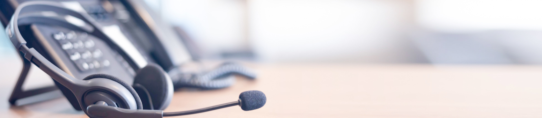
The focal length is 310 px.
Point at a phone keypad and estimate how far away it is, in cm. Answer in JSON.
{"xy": [82, 50], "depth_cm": 37.5}
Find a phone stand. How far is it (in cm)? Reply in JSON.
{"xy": [31, 93], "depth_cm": 38.8}
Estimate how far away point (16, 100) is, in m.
0.373
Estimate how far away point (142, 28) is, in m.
0.589
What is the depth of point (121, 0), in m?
0.587
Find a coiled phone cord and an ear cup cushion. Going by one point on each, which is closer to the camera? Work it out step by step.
Coiled phone cord: at (211, 77), depth ~ 54.5 cm
Ear cup cushion: at (121, 83), depth ~ 27.9 cm
Comparison: 27.9 < 54.5
Answer: ear cup cushion
